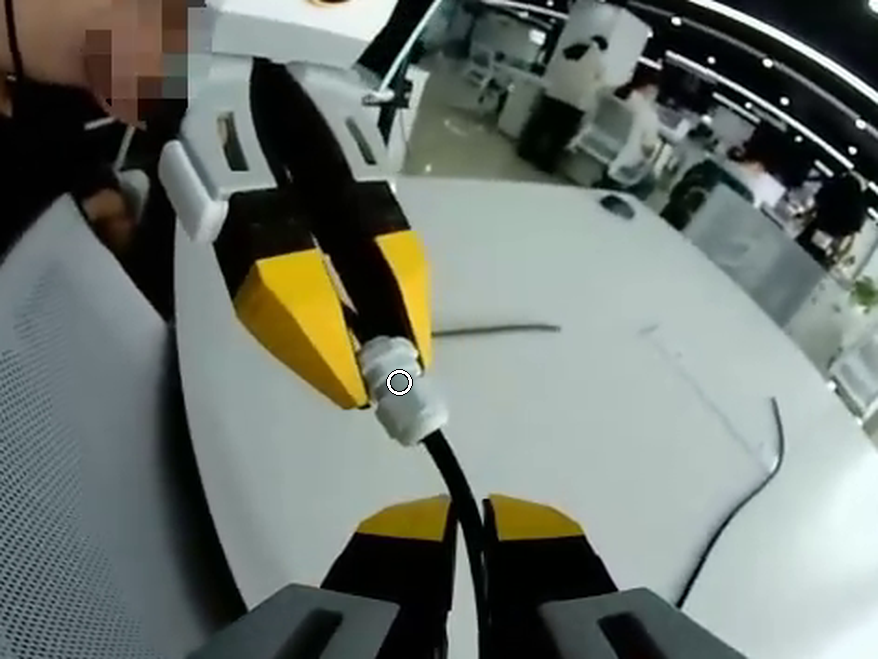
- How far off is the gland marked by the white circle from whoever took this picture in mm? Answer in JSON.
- {"result_mm": 115}
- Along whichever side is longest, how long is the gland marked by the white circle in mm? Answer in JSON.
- {"result_mm": 33}
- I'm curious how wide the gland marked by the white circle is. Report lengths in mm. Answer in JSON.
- {"result_mm": 18}
